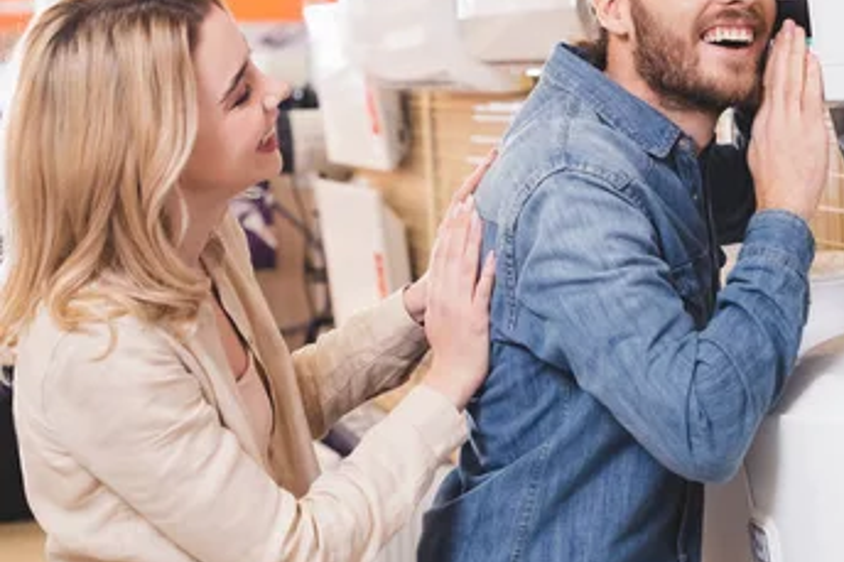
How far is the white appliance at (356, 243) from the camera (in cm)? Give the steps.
Endpoints: (317, 178), (341, 324)
Physical size ≈ 37.9 cm
Size in the image = sqrt((341 - 317)^2 + (324 - 178)^2) = 148 px
Focal length ≈ 1900 px
Depth = focal length * physical size / size in the image = 1900 * 37.9 / 148 = 486.6 cm
